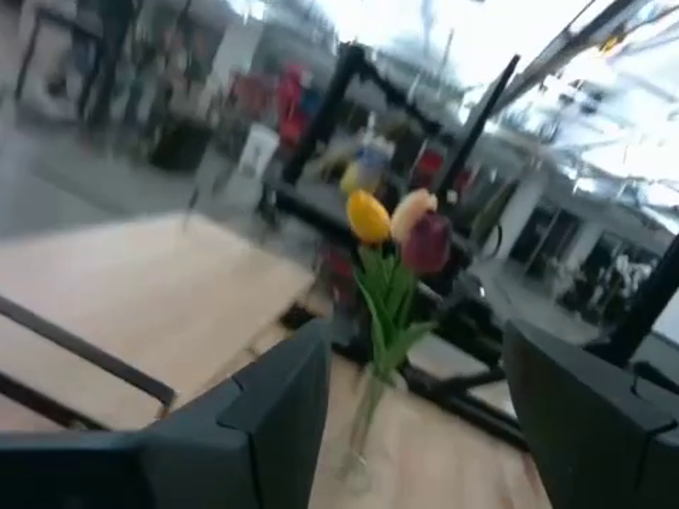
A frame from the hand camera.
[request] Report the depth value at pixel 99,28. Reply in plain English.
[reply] Estimated at 3.65 m.
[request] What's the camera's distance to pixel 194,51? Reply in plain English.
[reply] About 3.70 m.
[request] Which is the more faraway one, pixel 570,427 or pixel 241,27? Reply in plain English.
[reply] Pixel 241,27, it's more distant.
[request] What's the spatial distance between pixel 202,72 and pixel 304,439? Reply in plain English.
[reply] ~4.05 m
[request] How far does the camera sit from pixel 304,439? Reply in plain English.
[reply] Depth: 0.08 m.
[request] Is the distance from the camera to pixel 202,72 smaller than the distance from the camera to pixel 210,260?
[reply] No.
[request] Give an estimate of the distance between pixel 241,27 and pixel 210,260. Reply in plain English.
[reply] It comes to 3.60 m.
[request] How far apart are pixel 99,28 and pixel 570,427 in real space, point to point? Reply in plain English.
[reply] Around 4.40 m.
